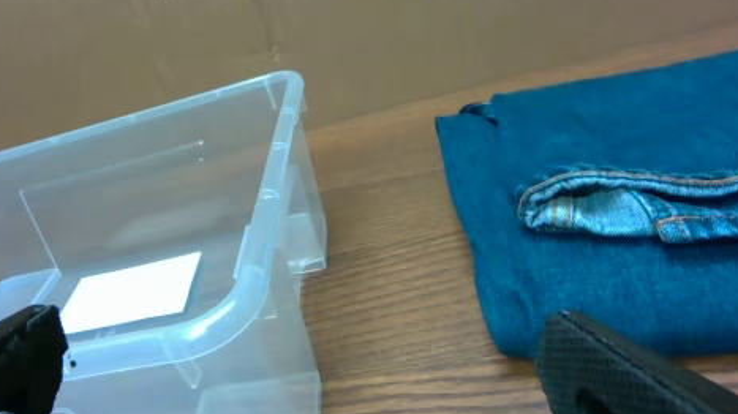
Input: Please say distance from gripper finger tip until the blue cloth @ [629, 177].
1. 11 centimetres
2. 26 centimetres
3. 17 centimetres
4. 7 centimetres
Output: 2
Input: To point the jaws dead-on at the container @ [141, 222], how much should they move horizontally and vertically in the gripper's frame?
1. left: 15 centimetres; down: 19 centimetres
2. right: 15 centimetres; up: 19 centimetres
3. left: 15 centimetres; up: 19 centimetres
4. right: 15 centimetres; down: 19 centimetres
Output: 1
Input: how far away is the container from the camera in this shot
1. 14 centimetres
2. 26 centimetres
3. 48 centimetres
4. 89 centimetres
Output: 3
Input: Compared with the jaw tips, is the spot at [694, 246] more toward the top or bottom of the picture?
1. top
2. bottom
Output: 1
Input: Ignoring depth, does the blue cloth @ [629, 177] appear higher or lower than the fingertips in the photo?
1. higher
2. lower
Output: 1
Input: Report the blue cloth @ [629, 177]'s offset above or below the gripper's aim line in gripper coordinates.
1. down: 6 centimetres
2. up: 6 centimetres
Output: 1
